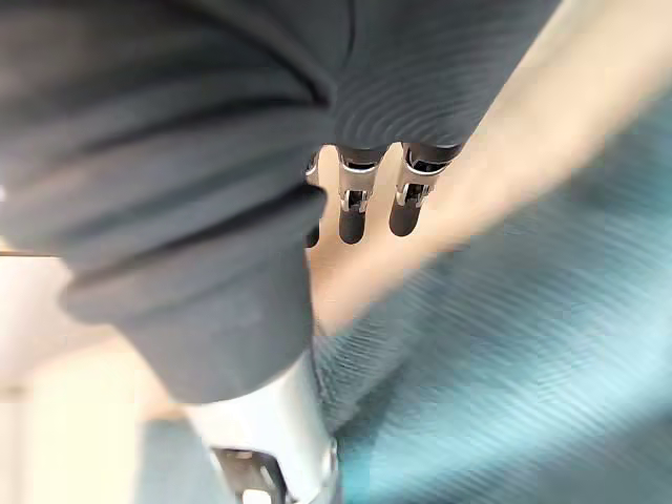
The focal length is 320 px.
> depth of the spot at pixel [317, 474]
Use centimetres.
about 9.5 cm
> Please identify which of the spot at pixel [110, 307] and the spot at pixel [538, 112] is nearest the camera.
the spot at pixel [110, 307]
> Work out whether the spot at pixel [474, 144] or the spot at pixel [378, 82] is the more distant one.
the spot at pixel [474, 144]
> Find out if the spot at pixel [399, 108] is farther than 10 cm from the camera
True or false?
false
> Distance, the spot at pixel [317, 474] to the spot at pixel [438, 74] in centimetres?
about 10.8 cm
